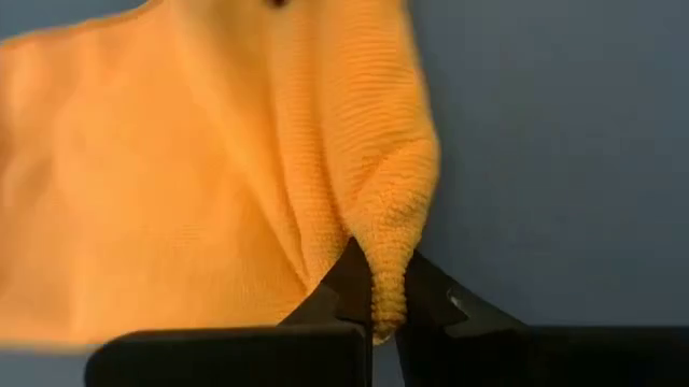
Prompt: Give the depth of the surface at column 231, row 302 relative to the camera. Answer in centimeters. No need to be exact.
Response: Approx. 12 centimeters

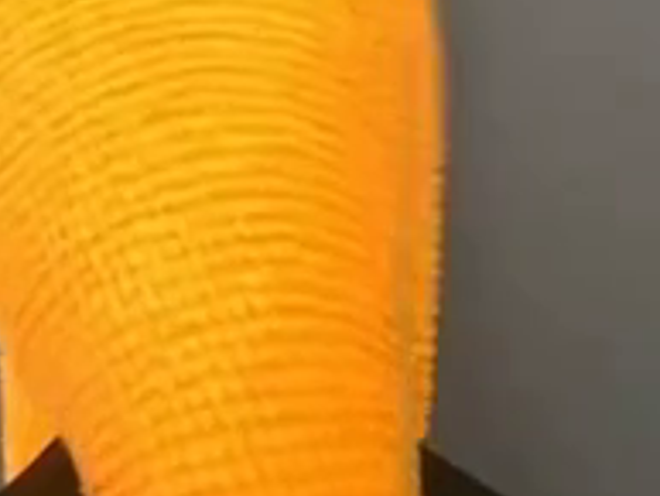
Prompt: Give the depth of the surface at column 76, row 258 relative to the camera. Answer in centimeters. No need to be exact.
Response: Approx. 9 centimeters

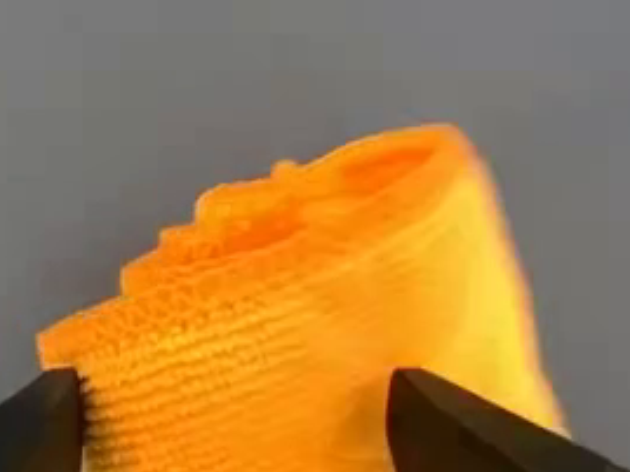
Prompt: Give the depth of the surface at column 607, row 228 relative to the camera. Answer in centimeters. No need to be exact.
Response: Approx. 14 centimeters

